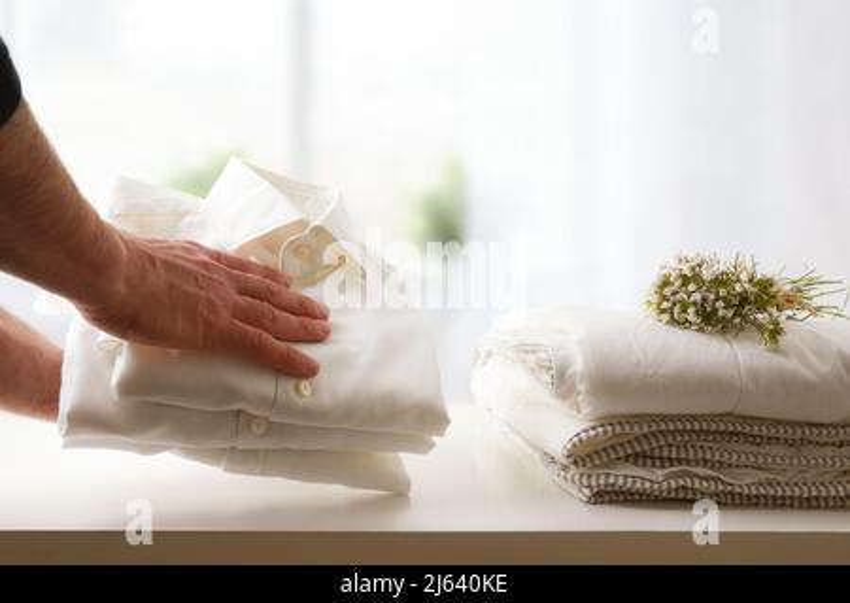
Distance from the white linen cloth @ (244, 392) to the point at (408, 413) in cm? Roughly is fine. Spell it out.
Answer:
Thirteen centimetres.
Guess how far the white linen cloth @ (244, 392) is from the lens. Measure in cm. Roughly is fine. Spell it out.
Answer:
One hundred nineteen centimetres.
The point at (4, 258) is how far from the camera in cm? Roughly is fine. Spell it out.
Answer:
One hundred sixteen centimetres.
